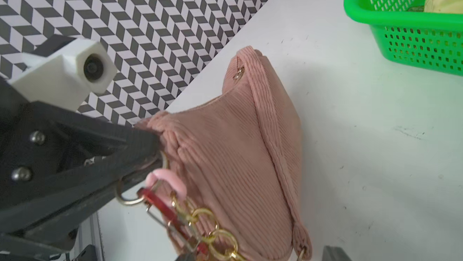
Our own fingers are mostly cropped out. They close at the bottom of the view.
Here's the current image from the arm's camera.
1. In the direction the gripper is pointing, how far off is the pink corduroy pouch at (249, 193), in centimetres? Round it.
7 cm
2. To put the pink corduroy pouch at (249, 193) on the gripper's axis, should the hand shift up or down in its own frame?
down
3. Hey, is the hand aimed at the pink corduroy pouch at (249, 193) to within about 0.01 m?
no
